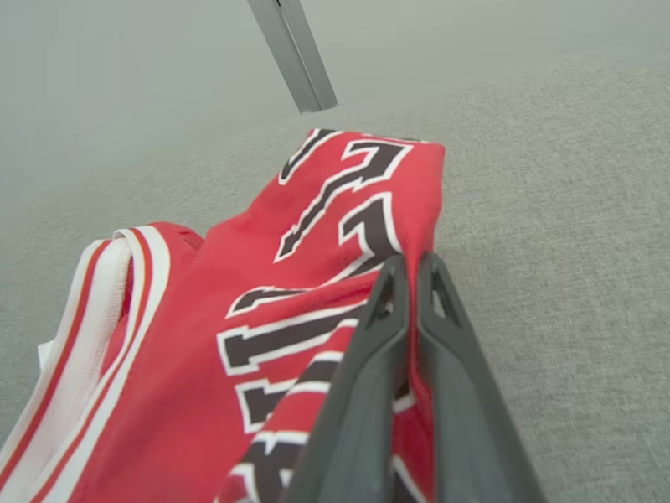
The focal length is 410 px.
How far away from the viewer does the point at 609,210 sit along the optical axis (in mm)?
185

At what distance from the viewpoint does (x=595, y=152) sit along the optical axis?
215 mm

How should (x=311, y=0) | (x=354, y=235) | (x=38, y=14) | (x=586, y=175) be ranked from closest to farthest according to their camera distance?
(x=354, y=235) < (x=586, y=175) < (x=311, y=0) < (x=38, y=14)

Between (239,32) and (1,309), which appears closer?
(1,309)

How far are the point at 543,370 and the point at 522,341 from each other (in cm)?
1.4

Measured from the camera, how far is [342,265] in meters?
0.116

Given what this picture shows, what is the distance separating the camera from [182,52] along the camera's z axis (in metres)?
0.688

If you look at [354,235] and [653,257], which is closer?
[354,235]

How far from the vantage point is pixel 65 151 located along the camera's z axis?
2.874ft

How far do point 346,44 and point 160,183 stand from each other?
0.400 metres

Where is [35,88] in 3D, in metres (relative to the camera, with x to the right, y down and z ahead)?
(-0.523, -0.288, 0.780)

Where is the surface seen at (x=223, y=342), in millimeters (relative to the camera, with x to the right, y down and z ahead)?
(-30, 25, 121)

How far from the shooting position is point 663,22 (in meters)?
0.512

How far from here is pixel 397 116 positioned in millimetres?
330

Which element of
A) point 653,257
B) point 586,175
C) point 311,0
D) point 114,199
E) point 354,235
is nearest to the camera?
point 354,235

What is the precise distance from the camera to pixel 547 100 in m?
0.274

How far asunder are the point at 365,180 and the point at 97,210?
0.343 m

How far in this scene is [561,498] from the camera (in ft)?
0.408

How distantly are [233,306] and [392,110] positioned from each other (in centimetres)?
26.7

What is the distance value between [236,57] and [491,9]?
1.324ft

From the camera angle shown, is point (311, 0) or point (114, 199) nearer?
point (114, 199)

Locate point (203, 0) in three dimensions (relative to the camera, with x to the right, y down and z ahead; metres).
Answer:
(-0.194, -0.373, 0.626)

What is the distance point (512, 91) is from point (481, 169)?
108mm
